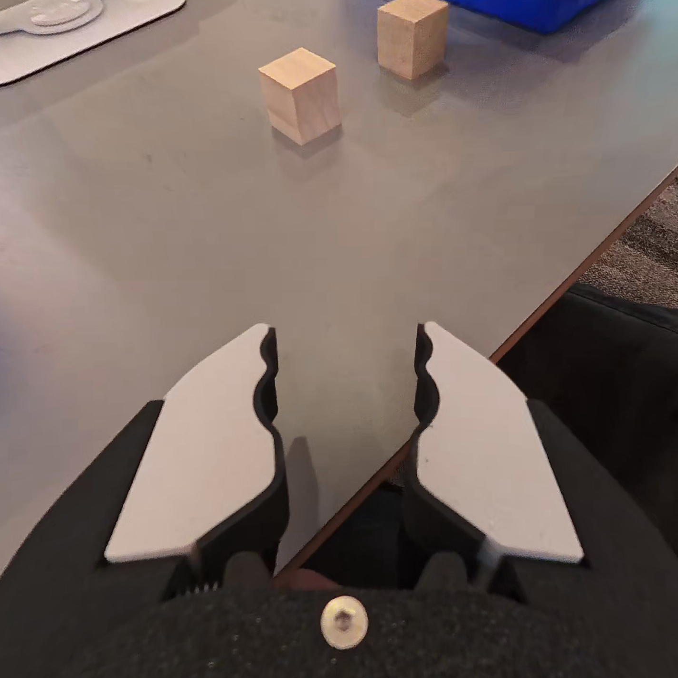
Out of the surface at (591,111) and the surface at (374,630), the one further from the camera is the surface at (591,111).
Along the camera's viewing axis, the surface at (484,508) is 6.5 cm out.
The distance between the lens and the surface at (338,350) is 19.6 cm.
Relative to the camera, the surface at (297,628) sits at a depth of 4.7 cm.
